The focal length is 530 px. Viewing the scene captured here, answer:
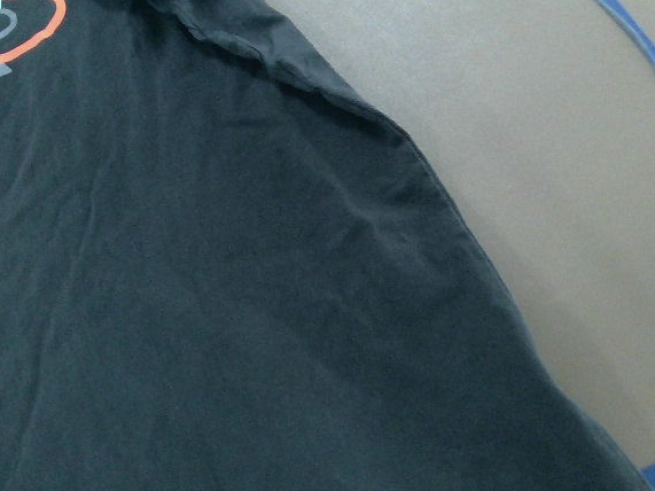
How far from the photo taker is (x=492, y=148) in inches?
9.88

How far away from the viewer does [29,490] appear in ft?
0.89

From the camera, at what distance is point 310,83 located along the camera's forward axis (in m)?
0.28

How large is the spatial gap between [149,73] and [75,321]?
0.15 metres

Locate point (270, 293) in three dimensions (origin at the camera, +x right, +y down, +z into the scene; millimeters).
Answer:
(-28, 24, 262)

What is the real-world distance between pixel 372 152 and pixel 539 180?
0.08m

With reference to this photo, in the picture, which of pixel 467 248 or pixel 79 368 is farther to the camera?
pixel 79 368

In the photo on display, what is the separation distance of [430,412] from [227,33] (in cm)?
22.7

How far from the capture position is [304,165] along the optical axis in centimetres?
27.3

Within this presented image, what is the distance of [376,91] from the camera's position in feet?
0.90

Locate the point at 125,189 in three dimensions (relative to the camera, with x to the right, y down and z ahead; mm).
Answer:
(-114, -31, 300)

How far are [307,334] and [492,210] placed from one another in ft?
0.34

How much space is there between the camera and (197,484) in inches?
9.79

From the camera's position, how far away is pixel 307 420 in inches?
9.53

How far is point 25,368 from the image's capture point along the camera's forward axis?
28.8 centimetres

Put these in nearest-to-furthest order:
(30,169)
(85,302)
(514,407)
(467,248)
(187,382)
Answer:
(514,407) < (467,248) < (187,382) < (85,302) < (30,169)

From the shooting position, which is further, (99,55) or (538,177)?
(99,55)

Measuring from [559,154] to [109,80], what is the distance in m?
0.26

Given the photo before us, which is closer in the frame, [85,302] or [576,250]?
[576,250]

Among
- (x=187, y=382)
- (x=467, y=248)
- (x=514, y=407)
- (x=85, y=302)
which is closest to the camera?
(x=514, y=407)

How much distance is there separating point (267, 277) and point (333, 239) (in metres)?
0.04

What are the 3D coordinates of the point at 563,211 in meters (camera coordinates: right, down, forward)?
(0.106, -0.015, 0.236)

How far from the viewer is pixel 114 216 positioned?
298 millimetres
